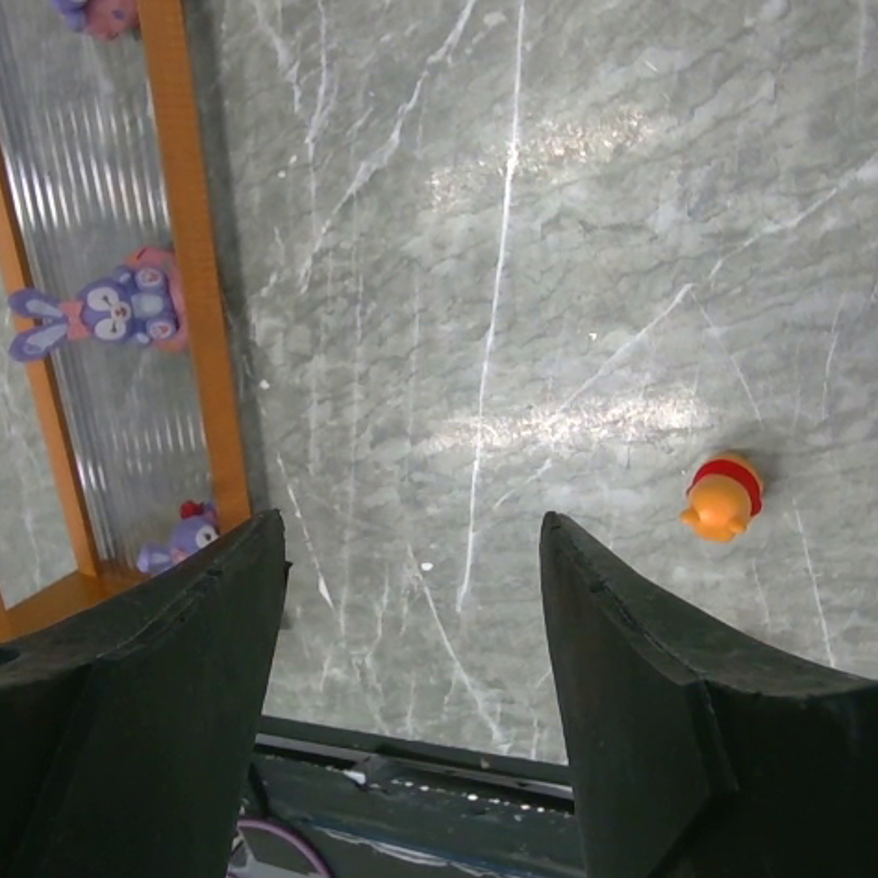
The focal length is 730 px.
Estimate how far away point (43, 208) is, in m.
0.452
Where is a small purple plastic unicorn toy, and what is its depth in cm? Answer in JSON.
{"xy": [197, 528], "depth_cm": 44.7}
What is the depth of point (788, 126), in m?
0.260
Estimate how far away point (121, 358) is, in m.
0.481
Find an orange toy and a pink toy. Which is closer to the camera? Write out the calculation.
Orange toy: pixel (725, 491), depth ~ 28.2 cm
Pink toy: pixel (136, 304), depth ~ 40.9 cm
Depths: 28.2 < 40.9
Closer: orange toy
